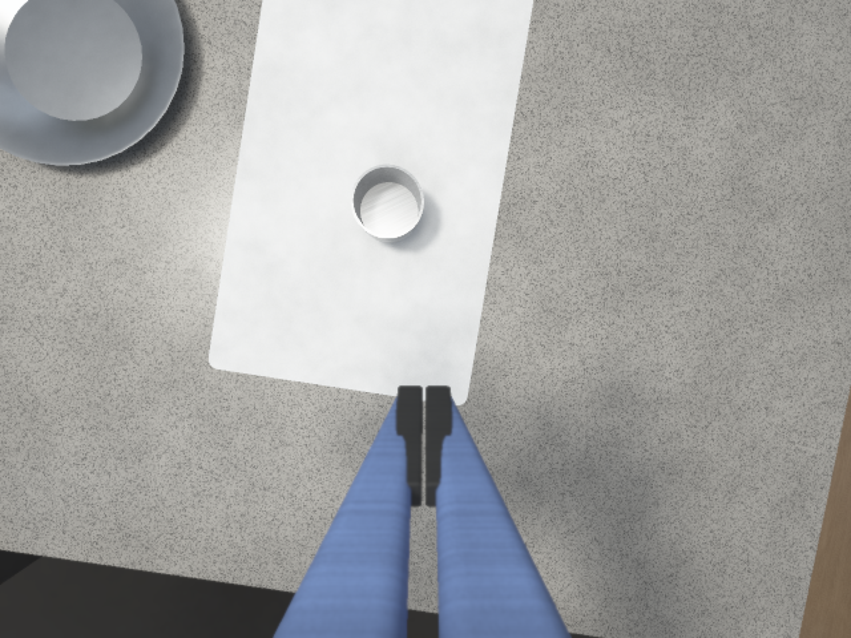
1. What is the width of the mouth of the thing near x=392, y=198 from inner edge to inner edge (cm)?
5 cm
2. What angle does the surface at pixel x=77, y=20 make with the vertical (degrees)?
90 degrees
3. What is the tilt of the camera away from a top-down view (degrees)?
3 degrees
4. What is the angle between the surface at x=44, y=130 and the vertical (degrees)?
69 degrees
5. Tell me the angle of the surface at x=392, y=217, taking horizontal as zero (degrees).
0 degrees
